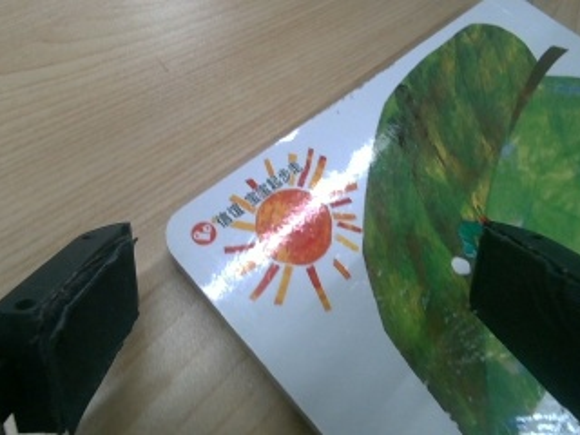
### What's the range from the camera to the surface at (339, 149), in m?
0.131m, roughly.

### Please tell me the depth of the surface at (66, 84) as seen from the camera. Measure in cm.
13.2cm, roughly.

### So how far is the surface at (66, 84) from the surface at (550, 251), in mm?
Estimated: 149mm.

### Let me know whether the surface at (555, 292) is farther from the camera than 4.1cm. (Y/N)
Y.

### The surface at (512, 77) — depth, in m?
Maybe 0.157m.

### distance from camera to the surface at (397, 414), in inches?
Roughly 4.0in from the viewpoint.

